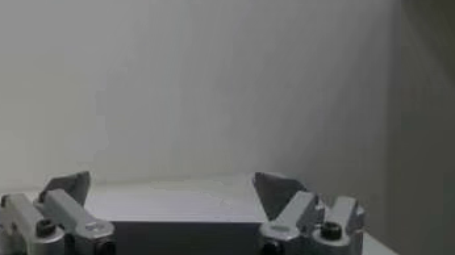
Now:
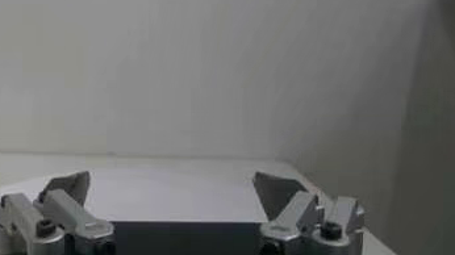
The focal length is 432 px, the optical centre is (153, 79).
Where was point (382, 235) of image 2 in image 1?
[379, 236]
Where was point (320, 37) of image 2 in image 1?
[292, 45]
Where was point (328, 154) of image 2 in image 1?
[317, 158]
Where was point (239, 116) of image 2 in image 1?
[225, 130]
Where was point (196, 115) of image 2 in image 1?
[183, 133]
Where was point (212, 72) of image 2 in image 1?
[193, 91]
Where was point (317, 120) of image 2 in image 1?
[302, 125]
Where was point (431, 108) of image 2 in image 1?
[412, 101]
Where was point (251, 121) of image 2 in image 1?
[237, 134]
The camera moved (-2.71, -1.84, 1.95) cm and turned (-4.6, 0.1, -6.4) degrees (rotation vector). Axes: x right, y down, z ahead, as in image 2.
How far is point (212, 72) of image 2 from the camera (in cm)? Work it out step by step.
In image 1: (193, 91)
Lens distortion: small
With the camera's turn undone = (193, 91) rotated by (4.6, -0.1, 6.4) degrees = (193, 61)
Disparity in x = 193 - 212 = -19 px
Pixels from centre = 193 - 153 = 40 px
Depth = (focal length * move right - pixels from centre * move ahead) / disparity = (432 * (-2.71) - 40 * 1.95) / (-19) = (-1170.72 - 78) / (-19) = -1248.72 / (-19) = 65.7 cm
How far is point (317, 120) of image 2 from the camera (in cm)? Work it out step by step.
In image 1: (302, 125)
Lens distortion: small
With the camera's turn undone = (302, 125) rotated by (4.6, -0.1, 6.4) degrees = (296, 106)
Disparity in x = 296 - 317 = -21 px
Pixels from centre = 296 - 153 = 143 px
Depth = (focal length * move right - pixels from centre * move ahead) / disparity = (432 * (-2.71) - 143 * 1.95) / (-21) = (-1170.72 - 278.85) / (-21) = -1449.57 / (-21) = 69.0 cm
